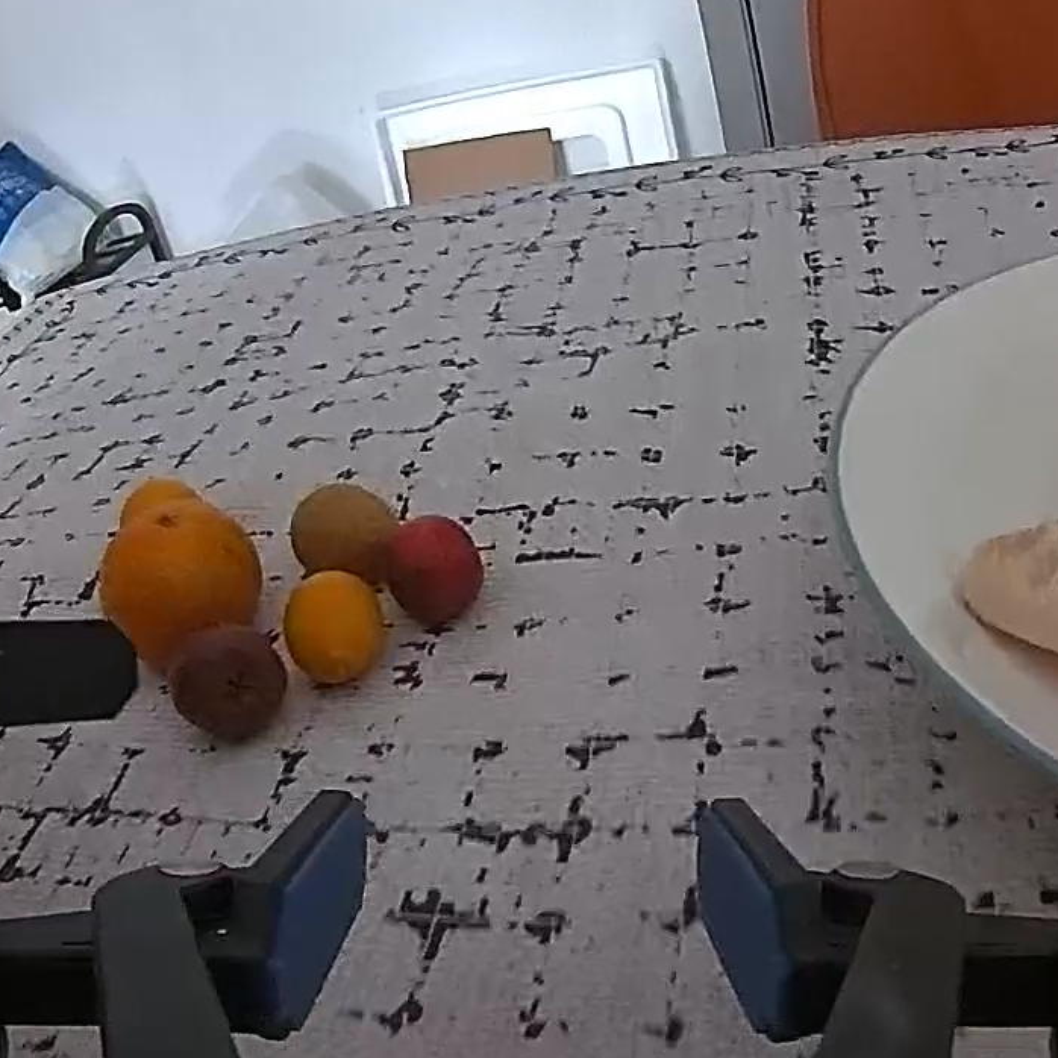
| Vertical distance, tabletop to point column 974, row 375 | 1 in |
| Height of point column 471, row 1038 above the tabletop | 0 in |
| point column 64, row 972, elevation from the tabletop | 4 in |
